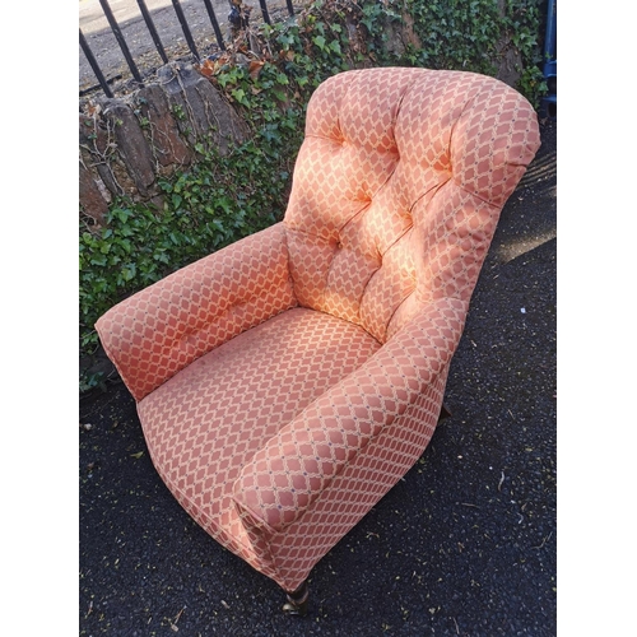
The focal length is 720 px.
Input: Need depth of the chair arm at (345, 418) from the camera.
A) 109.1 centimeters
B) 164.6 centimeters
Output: A)
